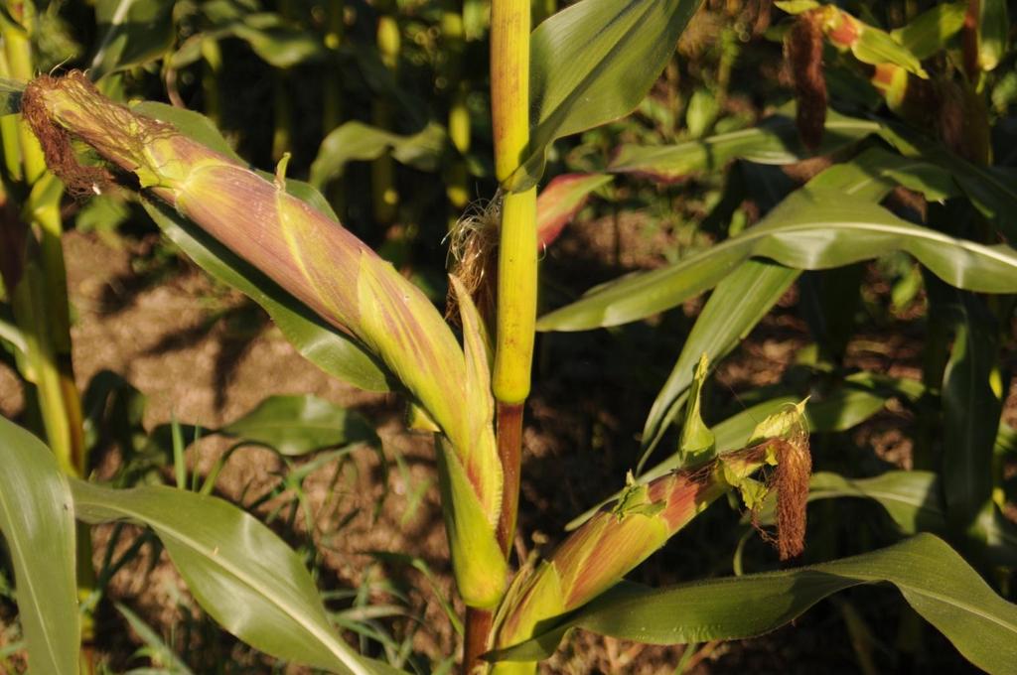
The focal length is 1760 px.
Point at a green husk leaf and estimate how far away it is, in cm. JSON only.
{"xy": [693, 423], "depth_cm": 75.9}
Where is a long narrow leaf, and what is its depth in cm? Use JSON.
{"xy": [773, 281], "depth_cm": 97.1}
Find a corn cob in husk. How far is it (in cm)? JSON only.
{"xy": [307, 280], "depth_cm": 75.4}
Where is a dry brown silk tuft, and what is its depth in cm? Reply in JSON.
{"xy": [807, 76], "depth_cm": 94.5}
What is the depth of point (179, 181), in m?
0.748
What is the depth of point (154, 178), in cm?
74.6
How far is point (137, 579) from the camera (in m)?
1.279
